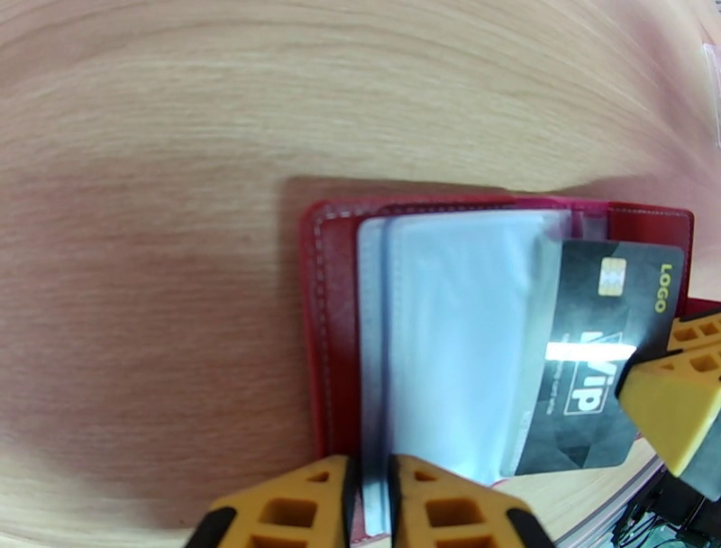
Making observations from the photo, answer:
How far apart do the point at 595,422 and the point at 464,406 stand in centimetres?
5.6

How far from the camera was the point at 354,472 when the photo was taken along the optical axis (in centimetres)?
8.5

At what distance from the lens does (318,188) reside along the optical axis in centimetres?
7.6

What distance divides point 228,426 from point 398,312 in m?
0.047

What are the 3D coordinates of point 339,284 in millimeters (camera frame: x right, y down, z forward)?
(-5, 0, 75)

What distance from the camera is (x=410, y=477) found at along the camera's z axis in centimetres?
7.7

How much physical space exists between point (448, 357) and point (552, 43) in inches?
4.09

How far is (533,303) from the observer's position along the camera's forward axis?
0.096 meters

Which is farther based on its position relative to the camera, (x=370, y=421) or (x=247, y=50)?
(x=370, y=421)

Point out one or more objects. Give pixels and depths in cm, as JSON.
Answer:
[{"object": "black credit card", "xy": [595, 360], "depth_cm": 10.0}, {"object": "card holder", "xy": [329, 315], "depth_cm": 7.6}]

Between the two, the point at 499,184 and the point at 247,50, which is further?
the point at 499,184

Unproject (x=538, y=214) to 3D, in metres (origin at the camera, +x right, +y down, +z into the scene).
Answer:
(0.045, -0.018, 0.089)

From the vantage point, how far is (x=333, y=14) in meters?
0.067

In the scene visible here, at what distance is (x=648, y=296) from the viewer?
0.091 metres

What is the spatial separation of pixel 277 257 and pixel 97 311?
0.041 metres

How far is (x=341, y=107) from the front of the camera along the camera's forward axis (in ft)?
0.241

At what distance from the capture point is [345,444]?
0.086 metres
